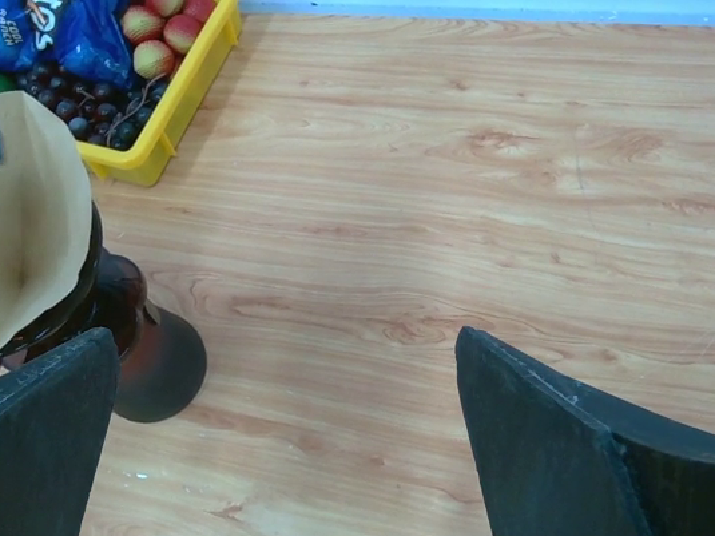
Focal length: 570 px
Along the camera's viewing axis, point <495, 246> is 0.480 metres out.
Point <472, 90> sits 0.555 metres from the camera.
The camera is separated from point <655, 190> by 0.494 metres.
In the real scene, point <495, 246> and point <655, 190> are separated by 0.137 metres, point to point.
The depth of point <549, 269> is 0.468 metres.
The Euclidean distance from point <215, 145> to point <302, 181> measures 0.100 metres.
